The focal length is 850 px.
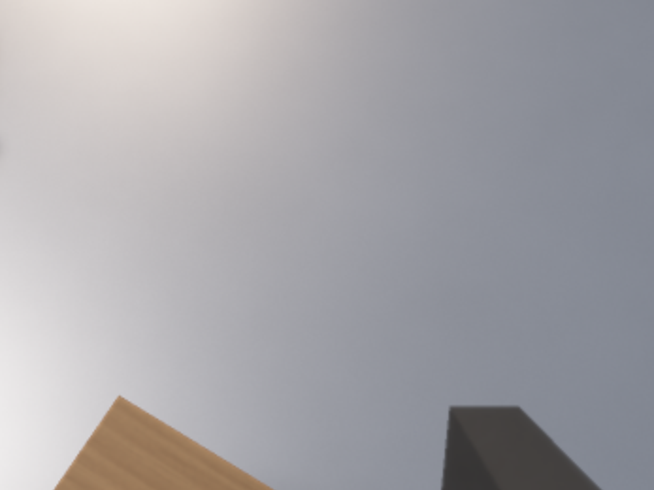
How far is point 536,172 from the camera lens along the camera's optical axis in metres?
0.218

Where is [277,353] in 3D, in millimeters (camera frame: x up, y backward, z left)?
(-24, -190, 11)

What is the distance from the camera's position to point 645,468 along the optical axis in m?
0.187

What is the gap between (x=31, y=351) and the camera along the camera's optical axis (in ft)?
0.605

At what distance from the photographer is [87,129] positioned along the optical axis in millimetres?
212

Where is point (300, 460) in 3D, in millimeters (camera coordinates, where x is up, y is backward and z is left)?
(-46, -180, 6)

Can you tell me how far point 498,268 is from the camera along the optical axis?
205mm

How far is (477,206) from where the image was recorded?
8.37 inches

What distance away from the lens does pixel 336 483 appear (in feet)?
0.585

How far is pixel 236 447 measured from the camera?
18.0 centimetres

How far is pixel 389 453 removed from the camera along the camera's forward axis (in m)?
0.183
